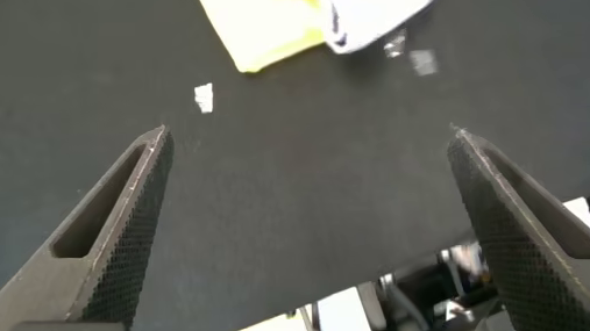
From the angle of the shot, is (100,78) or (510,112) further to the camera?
(510,112)

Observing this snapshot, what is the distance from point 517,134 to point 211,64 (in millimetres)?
326

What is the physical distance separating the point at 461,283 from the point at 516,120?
183 mm

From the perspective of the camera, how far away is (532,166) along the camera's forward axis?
404 mm

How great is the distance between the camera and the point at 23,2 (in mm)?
358

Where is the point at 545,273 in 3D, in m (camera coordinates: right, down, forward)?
(0.051, 0.022, 0.079)

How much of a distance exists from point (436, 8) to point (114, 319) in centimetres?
41.7

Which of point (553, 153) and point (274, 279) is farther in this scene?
point (553, 153)

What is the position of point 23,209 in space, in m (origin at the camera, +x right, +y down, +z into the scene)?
(-0.267, 0.044, 0.355)

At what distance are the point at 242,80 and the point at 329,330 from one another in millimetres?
270

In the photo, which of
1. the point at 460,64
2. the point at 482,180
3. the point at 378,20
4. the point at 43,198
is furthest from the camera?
the point at 460,64

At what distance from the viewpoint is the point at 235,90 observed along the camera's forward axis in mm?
376

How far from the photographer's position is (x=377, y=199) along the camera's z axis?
388 millimetres

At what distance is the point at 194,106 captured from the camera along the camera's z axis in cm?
37.2

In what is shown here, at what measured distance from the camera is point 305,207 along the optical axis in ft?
1.252

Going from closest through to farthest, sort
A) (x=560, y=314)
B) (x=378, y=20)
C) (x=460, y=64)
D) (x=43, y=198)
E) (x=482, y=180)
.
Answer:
(x=560, y=314), (x=482, y=180), (x=378, y=20), (x=43, y=198), (x=460, y=64)

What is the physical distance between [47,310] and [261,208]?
313mm

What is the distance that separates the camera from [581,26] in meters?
0.410

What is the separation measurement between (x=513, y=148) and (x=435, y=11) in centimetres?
16.5

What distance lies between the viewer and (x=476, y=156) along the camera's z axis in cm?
10.8

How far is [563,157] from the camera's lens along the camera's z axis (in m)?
0.407

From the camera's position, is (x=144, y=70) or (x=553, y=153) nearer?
(x=144, y=70)

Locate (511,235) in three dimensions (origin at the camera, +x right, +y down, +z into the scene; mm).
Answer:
(50, 16, 90)
